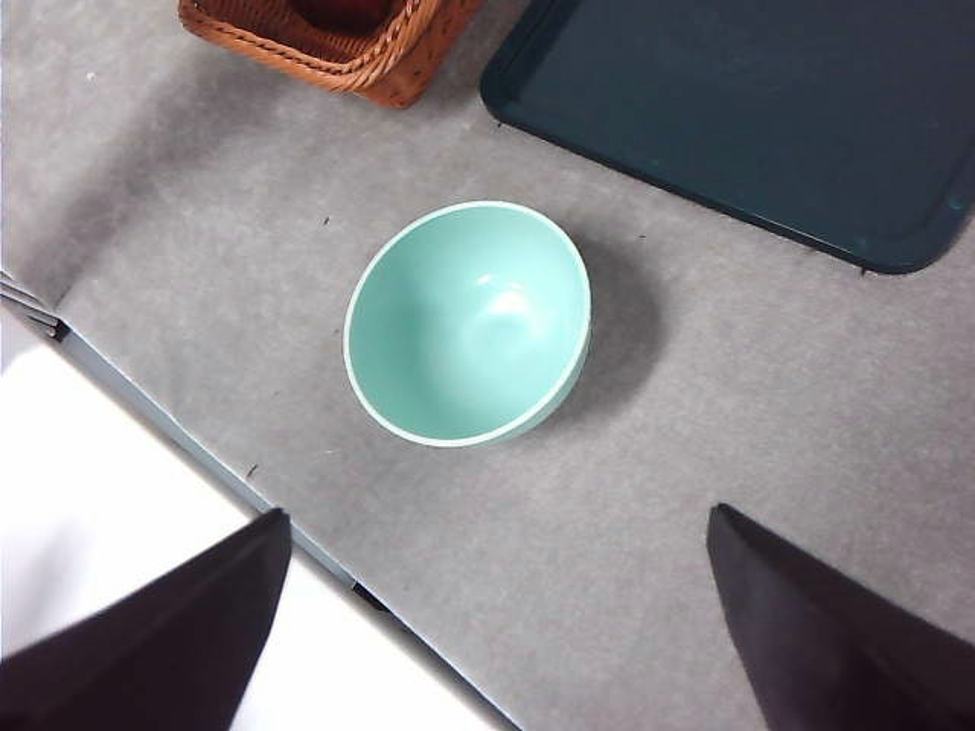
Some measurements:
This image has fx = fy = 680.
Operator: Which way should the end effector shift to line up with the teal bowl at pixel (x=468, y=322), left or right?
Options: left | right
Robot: left
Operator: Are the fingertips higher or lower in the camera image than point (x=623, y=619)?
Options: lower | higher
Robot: higher
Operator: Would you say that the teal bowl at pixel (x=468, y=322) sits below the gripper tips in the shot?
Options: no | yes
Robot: no
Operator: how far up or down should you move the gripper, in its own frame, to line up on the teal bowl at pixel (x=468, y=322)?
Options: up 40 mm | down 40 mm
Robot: down 40 mm
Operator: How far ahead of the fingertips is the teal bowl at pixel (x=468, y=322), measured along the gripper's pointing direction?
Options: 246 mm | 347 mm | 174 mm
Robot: 246 mm
